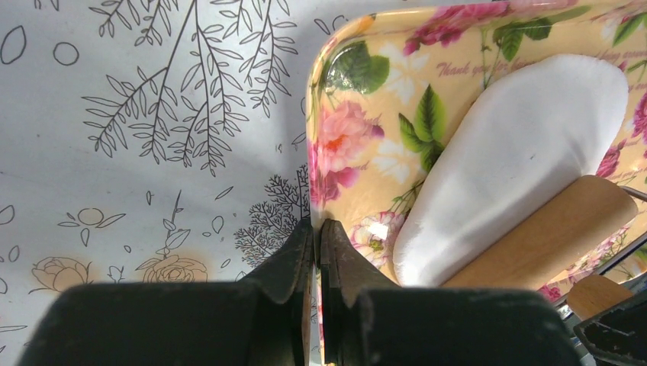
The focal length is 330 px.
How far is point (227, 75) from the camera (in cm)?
10.7
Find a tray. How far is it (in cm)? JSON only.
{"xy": [407, 60], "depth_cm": 12.1}
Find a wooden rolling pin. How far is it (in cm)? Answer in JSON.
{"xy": [585, 213], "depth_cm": 15.8}
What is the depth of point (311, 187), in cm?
13.2
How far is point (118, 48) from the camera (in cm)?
9.4
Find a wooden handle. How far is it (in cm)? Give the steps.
Location: (596, 293)
Endpoints: (588, 276), (605, 310)
Size in the image = √((605 − 588)² + (310 − 276)²) = 38 px
True size ≈ 1.6 cm
Distance = focal length × true size / size in the image = 330 × 1.6 / 38 = 13.9 cm
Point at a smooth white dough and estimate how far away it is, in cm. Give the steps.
Location: (531, 141)
Endpoints: (400, 232), (621, 71)
Size in the image = √((621 − 400)² + (232 − 71)²) = 273 px
True size ≈ 13.0 cm
Distance = focal length × true size / size in the image = 330 × 13.0 / 273 = 15.7 cm
